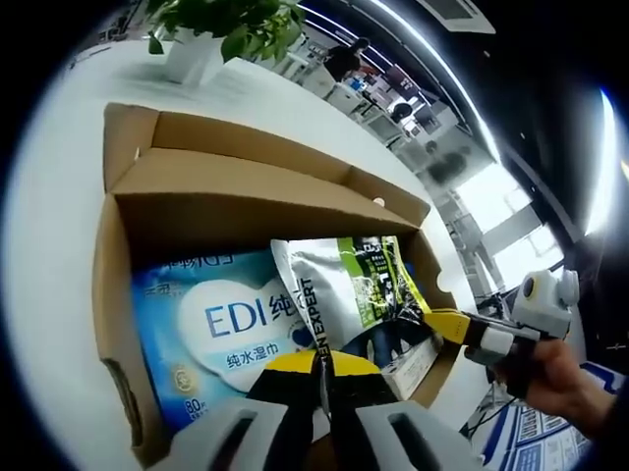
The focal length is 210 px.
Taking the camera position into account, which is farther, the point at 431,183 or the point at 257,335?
the point at 431,183

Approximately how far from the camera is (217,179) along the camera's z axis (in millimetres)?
101

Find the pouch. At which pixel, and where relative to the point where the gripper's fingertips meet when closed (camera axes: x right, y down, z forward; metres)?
(344, 284), offset (0.017, -0.030, 0.024)

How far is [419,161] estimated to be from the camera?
109.33 inches

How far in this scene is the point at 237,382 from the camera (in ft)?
0.31

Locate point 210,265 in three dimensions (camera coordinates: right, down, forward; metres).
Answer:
(-0.068, 0.006, 0.111)

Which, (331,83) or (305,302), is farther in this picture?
(331,83)

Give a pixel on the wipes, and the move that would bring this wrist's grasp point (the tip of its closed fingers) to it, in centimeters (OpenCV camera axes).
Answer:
[210,329], offset (-6.1, -1.0, -2.6)

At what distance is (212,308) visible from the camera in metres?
0.10

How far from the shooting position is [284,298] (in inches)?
5.22

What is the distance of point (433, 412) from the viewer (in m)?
0.23

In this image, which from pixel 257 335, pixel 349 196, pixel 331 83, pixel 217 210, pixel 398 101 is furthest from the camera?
pixel 398 101

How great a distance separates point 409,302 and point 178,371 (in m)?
0.20

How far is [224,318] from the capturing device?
0.10 metres

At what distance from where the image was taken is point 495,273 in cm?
313.7

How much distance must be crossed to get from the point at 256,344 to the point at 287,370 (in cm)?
3.5

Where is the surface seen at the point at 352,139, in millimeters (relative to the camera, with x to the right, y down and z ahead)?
(93, -384, 602)

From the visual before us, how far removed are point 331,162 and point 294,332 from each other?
0.831 feet

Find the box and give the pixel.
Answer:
(246,186)

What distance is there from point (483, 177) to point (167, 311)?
558.9 cm
